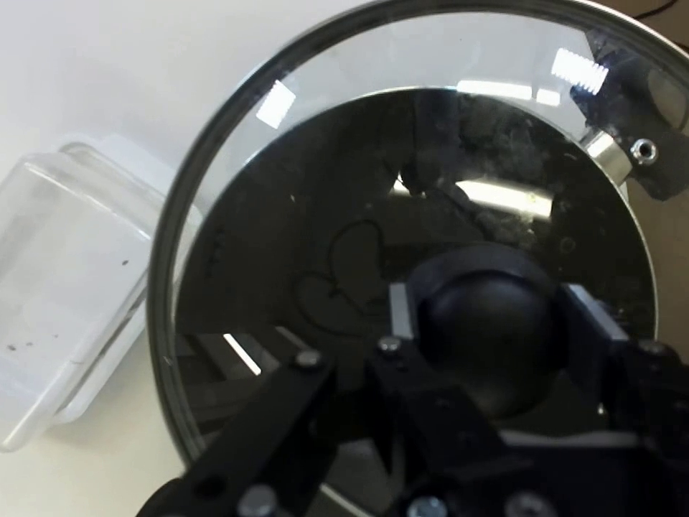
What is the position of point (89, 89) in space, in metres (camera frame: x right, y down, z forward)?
(-0.152, -0.101, 0.329)

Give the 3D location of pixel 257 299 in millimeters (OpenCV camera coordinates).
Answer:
(-34, 16, 212)

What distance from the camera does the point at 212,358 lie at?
0.214 meters

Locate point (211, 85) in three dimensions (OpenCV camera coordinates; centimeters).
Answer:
(-8.2, -10.7, 33.4)

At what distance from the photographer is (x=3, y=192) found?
28.1cm

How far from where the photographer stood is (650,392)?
0.099 metres

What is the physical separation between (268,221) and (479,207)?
3.27 inches

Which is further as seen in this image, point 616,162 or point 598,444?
point 616,162

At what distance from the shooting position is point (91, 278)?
0.342 meters

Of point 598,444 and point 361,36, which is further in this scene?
point 361,36

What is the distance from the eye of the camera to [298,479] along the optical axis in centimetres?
10.7

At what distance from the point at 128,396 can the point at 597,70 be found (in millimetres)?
329

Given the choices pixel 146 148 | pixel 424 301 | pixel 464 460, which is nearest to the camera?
pixel 464 460

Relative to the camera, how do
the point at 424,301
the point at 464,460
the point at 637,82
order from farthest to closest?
the point at 637,82, the point at 424,301, the point at 464,460

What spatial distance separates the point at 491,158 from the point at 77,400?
0.286 meters

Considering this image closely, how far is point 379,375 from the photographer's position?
114 millimetres

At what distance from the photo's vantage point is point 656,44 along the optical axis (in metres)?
0.189

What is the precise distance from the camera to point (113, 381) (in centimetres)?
35.3

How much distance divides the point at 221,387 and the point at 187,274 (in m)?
0.047

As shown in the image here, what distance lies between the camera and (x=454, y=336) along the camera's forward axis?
15.7cm

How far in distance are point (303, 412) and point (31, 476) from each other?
1.115 ft

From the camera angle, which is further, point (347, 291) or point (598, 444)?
point (347, 291)
